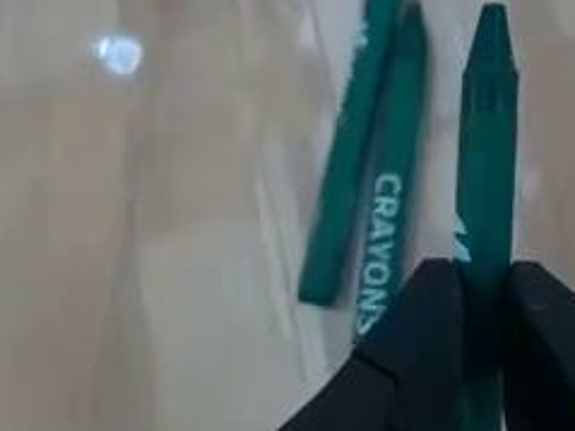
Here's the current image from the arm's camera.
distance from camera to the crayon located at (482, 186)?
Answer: It's about 10.1 cm away.
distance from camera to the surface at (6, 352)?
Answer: It's about 19.7 cm away.
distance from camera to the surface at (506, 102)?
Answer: It's about 10.3 cm away.
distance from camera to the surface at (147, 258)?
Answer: It's about 18.8 cm away.
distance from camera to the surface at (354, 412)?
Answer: It's about 6.6 cm away.
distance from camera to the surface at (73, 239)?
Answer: It's about 19.6 cm away.
